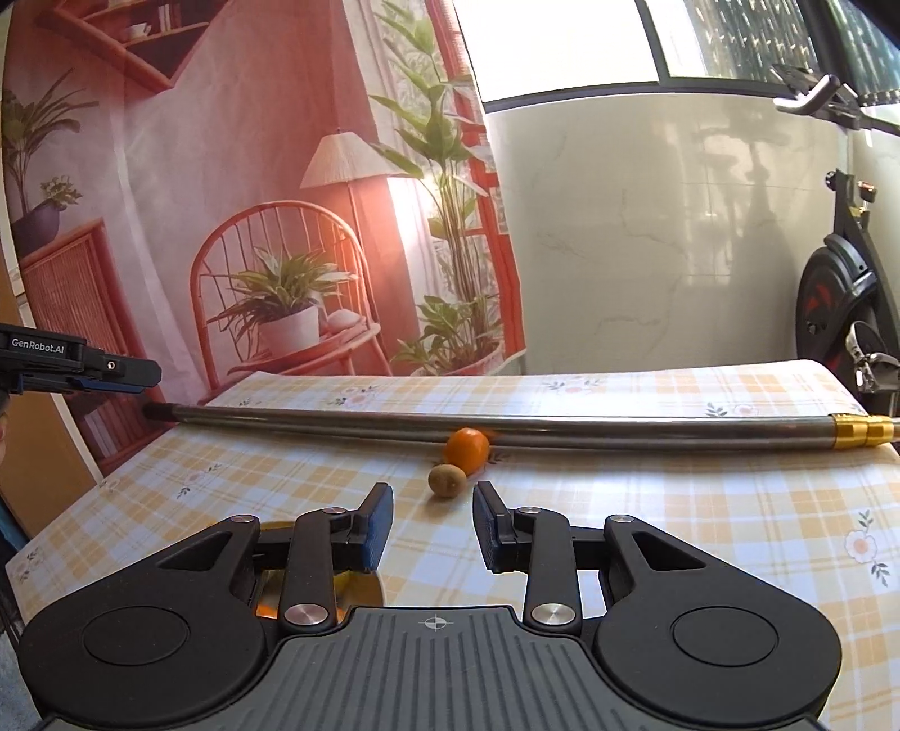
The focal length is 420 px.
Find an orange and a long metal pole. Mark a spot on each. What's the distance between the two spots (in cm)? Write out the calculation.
Orange: at (467, 447), depth ≈ 33.6 cm
Long metal pole: at (742, 435), depth ≈ 26.3 cm
Offset across the image ≈ 21.6 cm
Depth offset = 33.6 - 26.3 = 7.3 cm
Total distance = sqrt(offset across the image^2 + depth offset^2) = sqrt(21.6^2 + 7.3^2) = 22.8 cm
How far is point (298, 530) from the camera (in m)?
0.084
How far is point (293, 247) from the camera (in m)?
0.824
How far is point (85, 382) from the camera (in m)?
0.198
